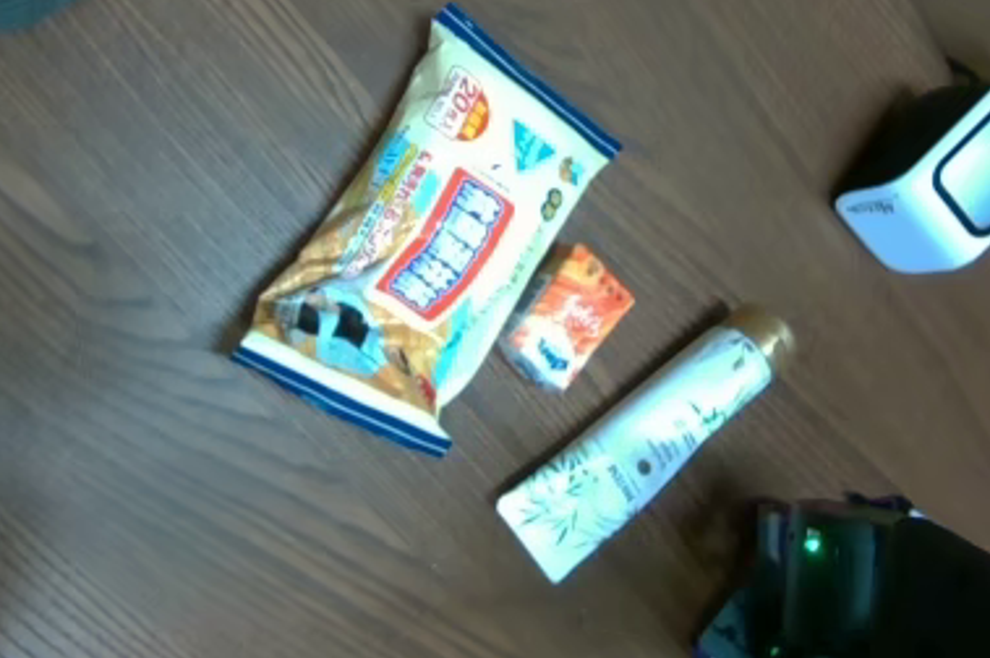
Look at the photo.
After the wrist spins the camera half a turn around its viewing axis, where would the white barcode scanner @ (965, 157) be relative to the orange packet @ (575, 306): right or left? left
If a camera's view just spans the orange packet @ (575, 306), would the white barcode scanner @ (965, 157) at that same distance fit inside it too? no
If held right in front of the wrist camera, which would block less of the view, the orange packet @ (575, 306) or the white barcode scanner @ (965, 157)? the orange packet
If something is placed just left of the white barcode scanner @ (965, 157) in the picture, is it on the side of the white barcode scanner @ (965, 157) that faces the orange packet @ (575, 306)? yes
